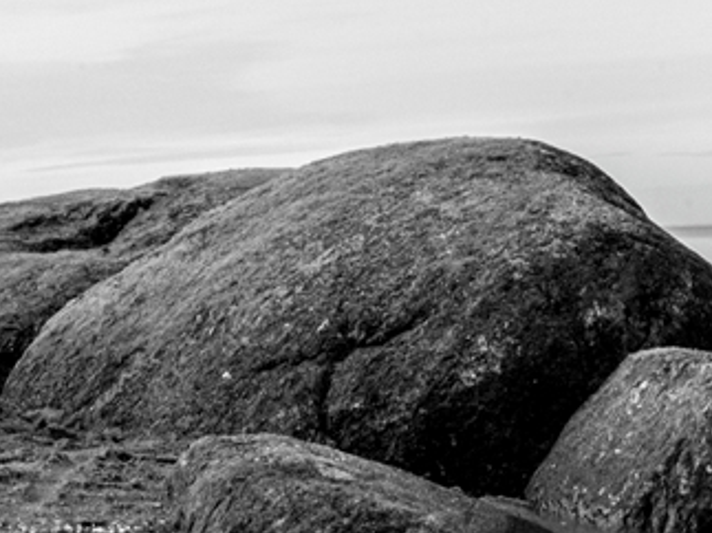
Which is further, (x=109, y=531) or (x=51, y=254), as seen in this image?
(x=51, y=254)

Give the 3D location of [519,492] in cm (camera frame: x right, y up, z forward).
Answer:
(135, -189, 1557)

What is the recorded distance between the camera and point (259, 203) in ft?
63.0

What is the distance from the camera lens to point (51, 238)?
22.4 metres

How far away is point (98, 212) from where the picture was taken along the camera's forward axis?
22.7 meters

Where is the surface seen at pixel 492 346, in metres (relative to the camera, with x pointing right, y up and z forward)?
(1.15, -0.68, 15.78)

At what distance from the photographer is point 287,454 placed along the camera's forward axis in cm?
1263

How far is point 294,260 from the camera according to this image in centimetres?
1728

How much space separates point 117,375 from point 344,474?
5320 millimetres

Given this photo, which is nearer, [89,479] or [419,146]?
[89,479]

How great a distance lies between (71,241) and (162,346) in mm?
5521

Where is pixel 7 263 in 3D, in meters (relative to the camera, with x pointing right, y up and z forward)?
(-4.03, 0.04, 21.00)

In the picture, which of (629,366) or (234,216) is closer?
(629,366)

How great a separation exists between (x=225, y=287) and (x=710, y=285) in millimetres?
4399

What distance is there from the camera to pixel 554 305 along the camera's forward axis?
16008mm

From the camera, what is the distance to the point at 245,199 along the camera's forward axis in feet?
64.2

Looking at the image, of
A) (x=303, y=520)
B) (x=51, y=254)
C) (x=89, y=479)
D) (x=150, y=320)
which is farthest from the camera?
(x=51, y=254)

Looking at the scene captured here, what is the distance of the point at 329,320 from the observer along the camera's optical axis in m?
16.5

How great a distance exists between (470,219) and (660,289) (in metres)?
1.81

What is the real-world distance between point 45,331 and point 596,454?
6331 millimetres

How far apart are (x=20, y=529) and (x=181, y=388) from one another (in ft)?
12.2

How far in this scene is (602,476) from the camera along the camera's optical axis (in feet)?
48.6

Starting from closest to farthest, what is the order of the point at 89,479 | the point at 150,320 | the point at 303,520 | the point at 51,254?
1. the point at 303,520
2. the point at 89,479
3. the point at 150,320
4. the point at 51,254
